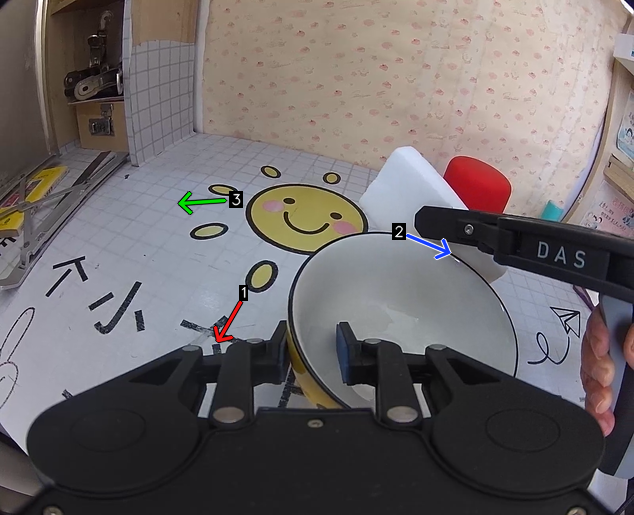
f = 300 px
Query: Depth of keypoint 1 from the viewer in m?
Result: 0.170 meters
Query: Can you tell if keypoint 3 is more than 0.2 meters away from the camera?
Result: yes
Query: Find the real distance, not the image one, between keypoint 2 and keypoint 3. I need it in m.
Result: 0.243 meters
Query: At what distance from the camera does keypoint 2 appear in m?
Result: 0.155 meters
